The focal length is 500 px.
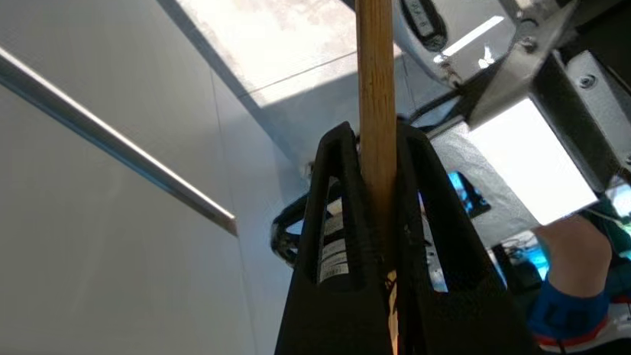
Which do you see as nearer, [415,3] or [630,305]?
[415,3]

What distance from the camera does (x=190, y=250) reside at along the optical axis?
0.609m

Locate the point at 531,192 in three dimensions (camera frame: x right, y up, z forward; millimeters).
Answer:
(172, -12, 391)

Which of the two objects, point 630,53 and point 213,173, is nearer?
point 630,53

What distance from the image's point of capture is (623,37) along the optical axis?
297mm

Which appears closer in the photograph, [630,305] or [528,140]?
[528,140]

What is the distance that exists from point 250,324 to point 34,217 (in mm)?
374

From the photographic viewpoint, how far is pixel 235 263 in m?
0.724

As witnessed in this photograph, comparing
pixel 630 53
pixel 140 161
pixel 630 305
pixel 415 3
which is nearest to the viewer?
pixel 630 53

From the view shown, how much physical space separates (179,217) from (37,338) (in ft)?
0.895

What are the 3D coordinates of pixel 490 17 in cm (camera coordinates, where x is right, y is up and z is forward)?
(26.9, 24.8, 75.3)

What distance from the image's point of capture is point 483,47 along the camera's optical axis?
2.638ft

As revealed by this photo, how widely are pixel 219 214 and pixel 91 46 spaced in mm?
292

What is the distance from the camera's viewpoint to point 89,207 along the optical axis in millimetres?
454

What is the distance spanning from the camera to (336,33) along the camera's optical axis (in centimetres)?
113.5

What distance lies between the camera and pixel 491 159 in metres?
0.375

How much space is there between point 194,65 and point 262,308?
441mm

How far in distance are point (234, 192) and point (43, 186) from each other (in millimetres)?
447

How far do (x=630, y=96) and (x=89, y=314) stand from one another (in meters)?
0.410

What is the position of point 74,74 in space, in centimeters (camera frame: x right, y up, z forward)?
(-24.2, 10.3, 50.4)

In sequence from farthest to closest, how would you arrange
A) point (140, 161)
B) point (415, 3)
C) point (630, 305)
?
point (630, 305) → point (140, 161) → point (415, 3)

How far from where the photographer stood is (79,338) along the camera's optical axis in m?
0.380

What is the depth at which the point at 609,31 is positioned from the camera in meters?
0.309
